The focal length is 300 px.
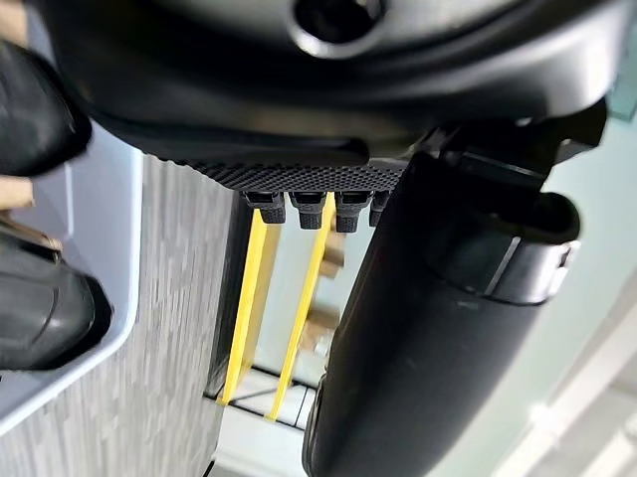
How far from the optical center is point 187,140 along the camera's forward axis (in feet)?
0.20

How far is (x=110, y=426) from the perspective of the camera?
1.21 metres

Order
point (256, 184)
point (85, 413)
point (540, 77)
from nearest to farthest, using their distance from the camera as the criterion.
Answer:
point (540, 77) < point (256, 184) < point (85, 413)

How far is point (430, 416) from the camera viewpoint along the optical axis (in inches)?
2.99

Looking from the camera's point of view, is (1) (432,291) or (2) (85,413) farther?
(2) (85,413)

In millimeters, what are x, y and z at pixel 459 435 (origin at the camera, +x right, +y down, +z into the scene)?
(33, 49, 81)

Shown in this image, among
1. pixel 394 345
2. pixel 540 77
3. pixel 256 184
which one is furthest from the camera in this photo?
pixel 256 184

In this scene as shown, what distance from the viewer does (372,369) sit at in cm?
7.6

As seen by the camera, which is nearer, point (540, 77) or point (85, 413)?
point (540, 77)

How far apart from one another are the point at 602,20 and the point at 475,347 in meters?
0.07

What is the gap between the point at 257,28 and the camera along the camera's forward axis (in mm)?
50

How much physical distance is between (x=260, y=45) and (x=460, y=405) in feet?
0.29

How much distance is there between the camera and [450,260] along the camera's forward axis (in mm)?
61

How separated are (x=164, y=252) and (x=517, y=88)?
54.79 inches

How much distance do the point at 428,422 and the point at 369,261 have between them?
43 millimetres

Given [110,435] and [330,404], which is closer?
[330,404]

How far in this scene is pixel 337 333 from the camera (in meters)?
0.09

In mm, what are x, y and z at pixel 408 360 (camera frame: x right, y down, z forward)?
(17, 25, 71)

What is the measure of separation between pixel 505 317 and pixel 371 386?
0.118 feet

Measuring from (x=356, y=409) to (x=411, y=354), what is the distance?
2.5cm

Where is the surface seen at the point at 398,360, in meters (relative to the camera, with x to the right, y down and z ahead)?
(0.015, 0.026, 0.072)

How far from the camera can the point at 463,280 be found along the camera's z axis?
6.2 cm

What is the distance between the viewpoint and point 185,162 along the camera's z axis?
0.245ft
